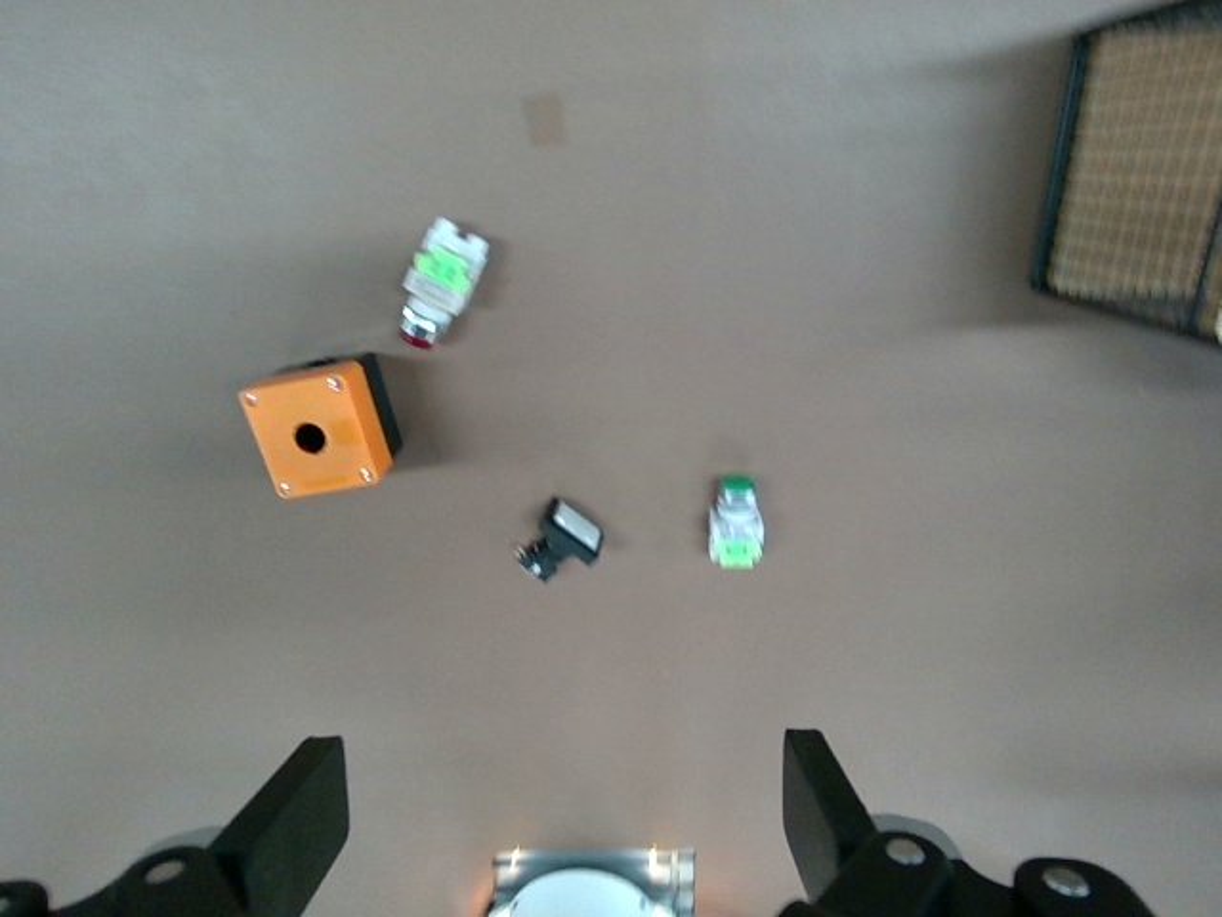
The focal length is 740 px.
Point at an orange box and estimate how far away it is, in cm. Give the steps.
Position in the image: (319, 419)
Opposite edges: (260, 449), (390, 409)
Span in the image = sqrt((390 - 260)^2 + (449 - 409)^2) = 136 px
Actual span: about 8.9 cm
Distance from the camera = focal length * actual span / span in the image = 740 * 8.9 / 136 = 48.4 cm
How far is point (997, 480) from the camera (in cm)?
56.0
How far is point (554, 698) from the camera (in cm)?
64.7
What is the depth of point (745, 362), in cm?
52.7
